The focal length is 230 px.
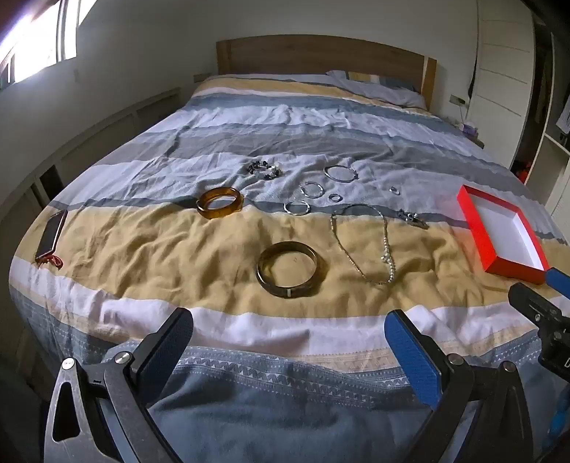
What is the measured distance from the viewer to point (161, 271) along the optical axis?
25.9 cm

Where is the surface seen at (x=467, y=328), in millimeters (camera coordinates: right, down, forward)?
(221, 113, 185)

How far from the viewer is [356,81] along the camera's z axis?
51.97 inches

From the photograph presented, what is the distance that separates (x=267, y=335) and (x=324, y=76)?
5.503 feet

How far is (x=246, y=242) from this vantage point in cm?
28.1

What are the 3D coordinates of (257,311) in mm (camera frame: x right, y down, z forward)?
(-28, 81, 218)

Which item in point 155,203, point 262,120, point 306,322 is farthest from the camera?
point 262,120

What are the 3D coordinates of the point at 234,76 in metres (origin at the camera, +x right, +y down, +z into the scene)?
(-0.368, -1.129, 1.324)

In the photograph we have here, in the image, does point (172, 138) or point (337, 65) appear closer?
point (172, 138)

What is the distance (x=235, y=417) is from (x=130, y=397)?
0.115 m

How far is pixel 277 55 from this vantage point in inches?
55.93

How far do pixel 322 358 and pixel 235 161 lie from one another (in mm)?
415

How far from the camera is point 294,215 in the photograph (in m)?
0.334

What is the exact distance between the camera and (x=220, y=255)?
0.270 meters

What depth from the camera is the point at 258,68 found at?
1500 millimetres

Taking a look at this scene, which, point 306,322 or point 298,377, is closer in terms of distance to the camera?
point 298,377

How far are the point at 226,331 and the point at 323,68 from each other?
192.0 cm

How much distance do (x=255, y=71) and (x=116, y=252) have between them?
1850 mm

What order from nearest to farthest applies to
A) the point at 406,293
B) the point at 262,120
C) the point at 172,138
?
the point at 406,293, the point at 172,138, the point at 262,120

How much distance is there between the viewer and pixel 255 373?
0.493ft

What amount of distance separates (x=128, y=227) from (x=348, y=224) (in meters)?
0.356

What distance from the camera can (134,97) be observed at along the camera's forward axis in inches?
46.53

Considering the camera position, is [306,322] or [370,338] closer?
[370,338]
